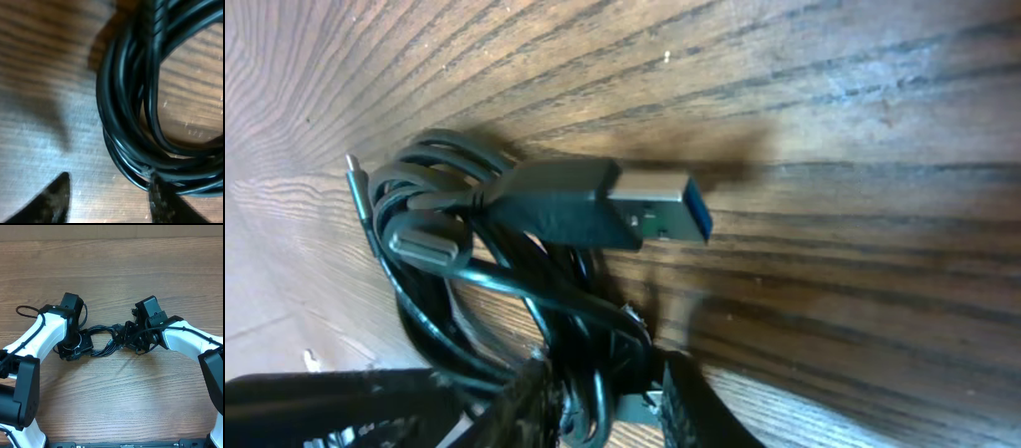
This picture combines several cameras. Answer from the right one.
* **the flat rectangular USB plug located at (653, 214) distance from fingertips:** 4.2 centimeters
